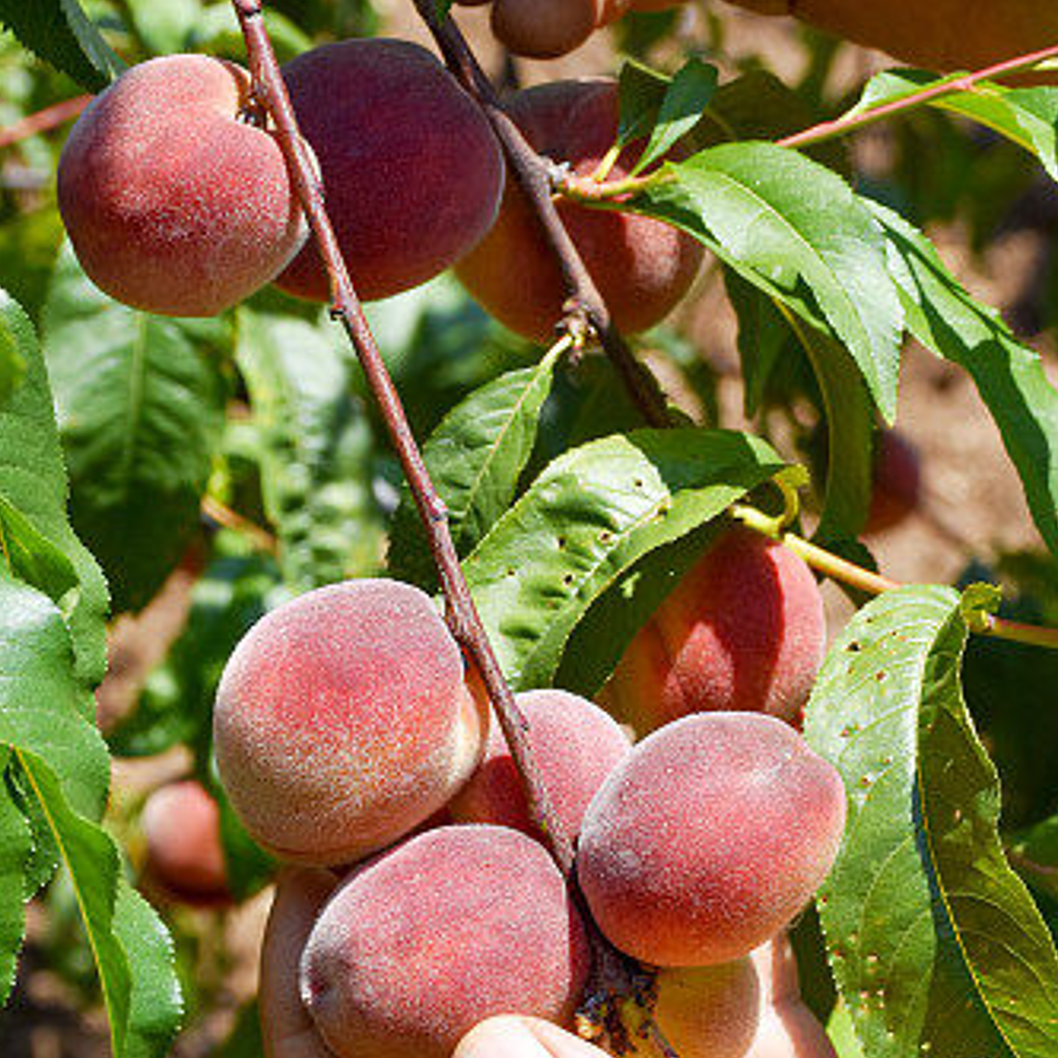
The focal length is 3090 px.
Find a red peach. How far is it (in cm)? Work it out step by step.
Pixel: (344, 722)
Edge pixels: (271, 853), (420, 592)
Size in pixels = √((420 − 271)² + (853 − 592)²) = 301 px
True size ≈ 5.4 cm
Distance = focal length × true size / size in pixels = 3090 × 5.4 / 301 = 55.4 cm
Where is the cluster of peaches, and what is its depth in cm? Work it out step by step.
Pixel: (468, 846)
Edge pixels: (239, 814), (843, 814)
Size in pixels = 843 − 239 = 604 px
True size ≈ 10.8 cm
Distance = focal length × true size / size in pixels = 3090 × 10.8 / 604 = 55.3 cm
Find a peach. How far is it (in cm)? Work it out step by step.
Pixel: (443, 948)
Edge pixels: (309, 1011), (563, 888)
Size in pixels = √((563 − 309)² + (1011 − 888)²) = 282 px
True size ≈ 5.0 cm
Distance = focal length × true size / size in pixels = 3090 × 5.0 / 282 = 54.8 cm
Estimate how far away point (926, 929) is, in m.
0.570
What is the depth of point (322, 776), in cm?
55.0
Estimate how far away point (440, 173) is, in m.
0.588
